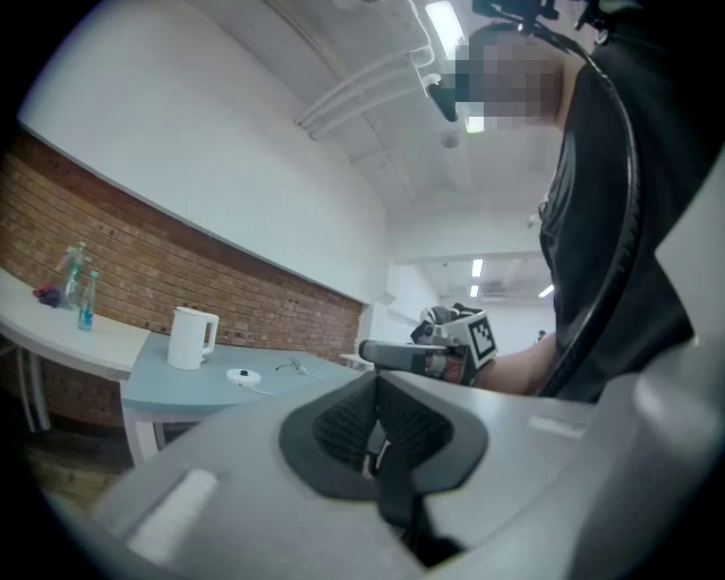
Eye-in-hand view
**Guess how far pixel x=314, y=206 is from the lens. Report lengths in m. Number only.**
1.468

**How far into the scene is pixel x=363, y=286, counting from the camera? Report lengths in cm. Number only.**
215.4

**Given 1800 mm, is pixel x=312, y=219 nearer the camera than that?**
yep

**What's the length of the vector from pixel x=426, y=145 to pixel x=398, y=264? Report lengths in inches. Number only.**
64.1

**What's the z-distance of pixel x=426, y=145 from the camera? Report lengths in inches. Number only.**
64.0

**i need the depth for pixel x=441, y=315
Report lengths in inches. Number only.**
34.7

